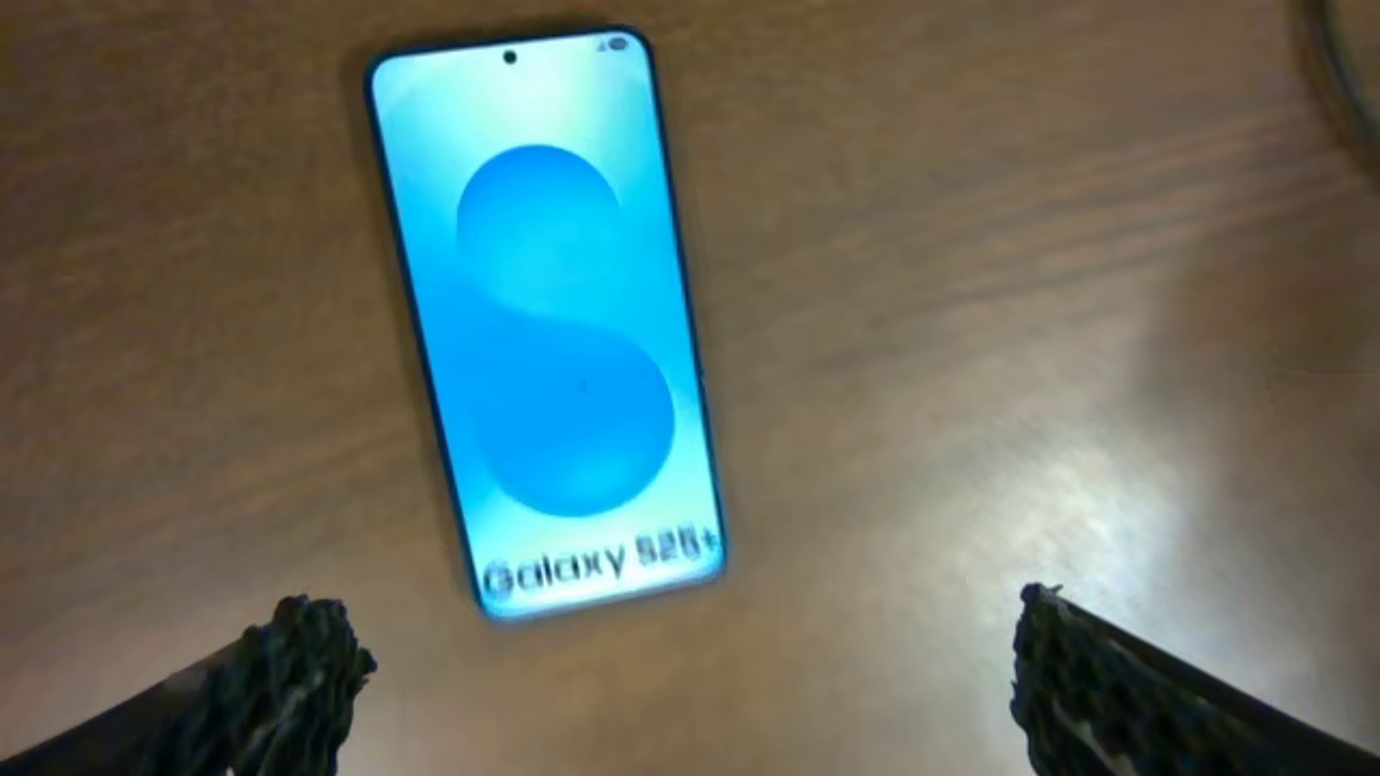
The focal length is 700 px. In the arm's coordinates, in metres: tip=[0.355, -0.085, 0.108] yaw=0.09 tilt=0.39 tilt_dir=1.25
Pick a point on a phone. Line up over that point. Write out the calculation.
Phone: pixel (520, 136)
Going straight down, the gripper lands at: (628, 467)
Error right in the picture: about -0.029 m
Error up in the picture: about 0.091 m
Picture right, in the arm's axes = (cos(yaw), sin(yaw)) = (cos(0.09), sin(0.09)) = (0.996, 0.090)
Picture up, in the arm's axes = (-sin(yaw), cos(yaw)) = (-0.090, 0.996)
Move = error right * picture right + error up * picture up = -0.029 * (0.996, 0.090) + 0.091 * (-0.090, 0.996) = (-0.037, 0.088) m
Goal = tip + move = (0.355, -0.085) + (-0.037, 0.088) = (0.318, 0.003) m
Length of the move = sqrt((-0.037)^2 + 0.088^2) = 0.095 m
Already lined up (within 0.02 m)? 0.095 >= 0.02, so no
